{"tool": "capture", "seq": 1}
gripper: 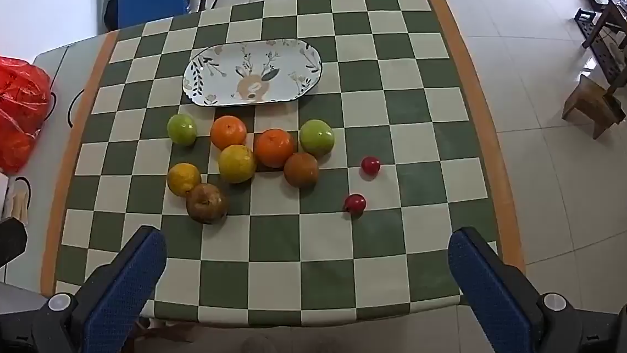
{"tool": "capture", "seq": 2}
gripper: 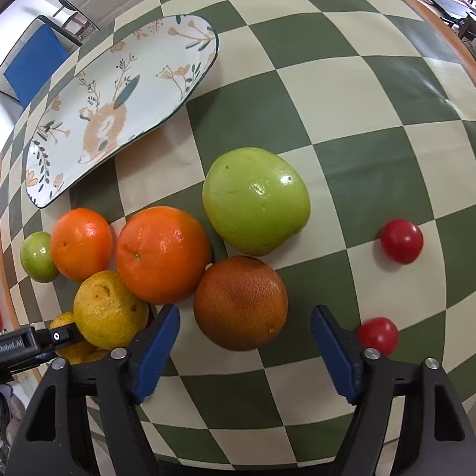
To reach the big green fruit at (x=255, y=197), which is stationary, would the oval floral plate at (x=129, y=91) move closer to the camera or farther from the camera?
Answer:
closer
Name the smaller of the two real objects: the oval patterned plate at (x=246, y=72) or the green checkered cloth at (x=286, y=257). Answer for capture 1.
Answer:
oval patterned plate
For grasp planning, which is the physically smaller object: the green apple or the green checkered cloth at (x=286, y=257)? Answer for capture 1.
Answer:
green apple
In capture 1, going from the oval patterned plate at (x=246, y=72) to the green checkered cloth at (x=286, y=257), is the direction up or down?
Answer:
down
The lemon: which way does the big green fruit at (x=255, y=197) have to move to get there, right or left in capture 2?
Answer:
left
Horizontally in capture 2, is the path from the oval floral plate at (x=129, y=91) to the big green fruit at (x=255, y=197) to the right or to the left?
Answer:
right
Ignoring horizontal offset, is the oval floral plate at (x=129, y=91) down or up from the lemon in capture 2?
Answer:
up
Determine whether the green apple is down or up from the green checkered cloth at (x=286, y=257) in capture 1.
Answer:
up
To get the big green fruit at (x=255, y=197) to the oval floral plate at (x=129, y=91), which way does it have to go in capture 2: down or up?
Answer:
up
